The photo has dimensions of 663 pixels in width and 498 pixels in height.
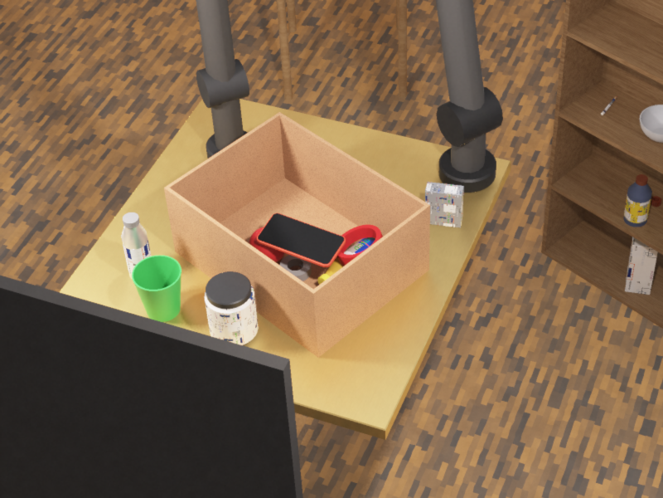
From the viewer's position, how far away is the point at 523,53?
457.7 cm

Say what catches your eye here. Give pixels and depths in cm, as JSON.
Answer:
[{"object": "bottle", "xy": [134, 241], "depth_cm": 250.0}, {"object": "jar", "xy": [231, 308], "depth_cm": 237.3}]

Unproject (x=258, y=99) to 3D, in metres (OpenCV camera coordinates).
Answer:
(-0.242, -0.499, 4.460)

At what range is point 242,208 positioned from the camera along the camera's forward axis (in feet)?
8.870

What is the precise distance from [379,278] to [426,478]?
106.4 centimetres

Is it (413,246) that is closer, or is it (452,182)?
(413,246)

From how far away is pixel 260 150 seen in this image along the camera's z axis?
2.658 metres

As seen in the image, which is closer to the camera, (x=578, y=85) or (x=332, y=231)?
(x=332, y=231)

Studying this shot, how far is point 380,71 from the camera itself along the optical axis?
4.537 m

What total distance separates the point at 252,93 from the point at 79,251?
875mm

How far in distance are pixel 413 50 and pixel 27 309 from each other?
3.011m

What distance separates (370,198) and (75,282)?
0.591 m

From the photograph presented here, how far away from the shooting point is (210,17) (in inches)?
100.23

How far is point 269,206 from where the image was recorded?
106.51 inches

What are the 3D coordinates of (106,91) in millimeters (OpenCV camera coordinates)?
(-761, -531, 4522)

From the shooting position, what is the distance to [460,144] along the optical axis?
2.622 m

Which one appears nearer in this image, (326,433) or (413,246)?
(413,246)

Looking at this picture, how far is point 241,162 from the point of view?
2631 mm
